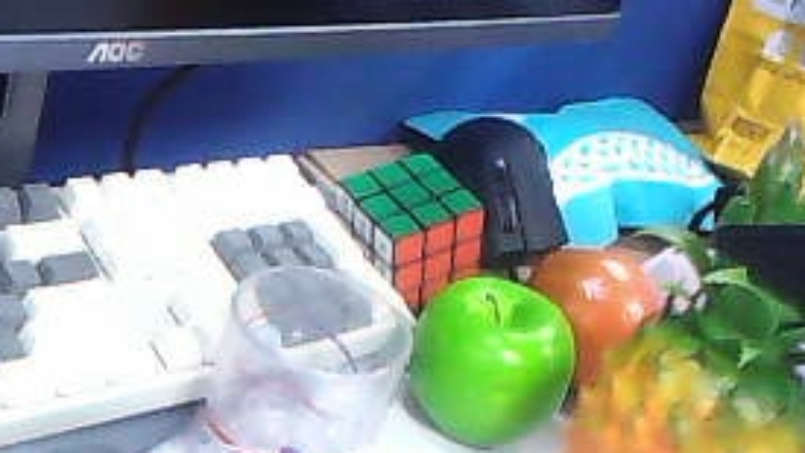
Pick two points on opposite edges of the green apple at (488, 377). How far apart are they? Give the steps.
True span: about 8.1 cm
Opposite edges: (471, 444), (512, 283)
Apparent span = sqrt((512 - 471)^2 + (444 - 283)^2) = 166 px
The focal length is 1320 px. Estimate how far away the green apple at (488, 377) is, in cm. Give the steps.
Distance = focal length * true span / apparent span = 1320 * 8.1 / 166 = 64.4 cm
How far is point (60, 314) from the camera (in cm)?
58.3
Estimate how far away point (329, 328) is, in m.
0.595
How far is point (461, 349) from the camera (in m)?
0.633
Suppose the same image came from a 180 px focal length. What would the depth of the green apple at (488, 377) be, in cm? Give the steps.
Distance = focal length * true span / apparent span = 180 * 8.1 / 166 = 8.8 cm
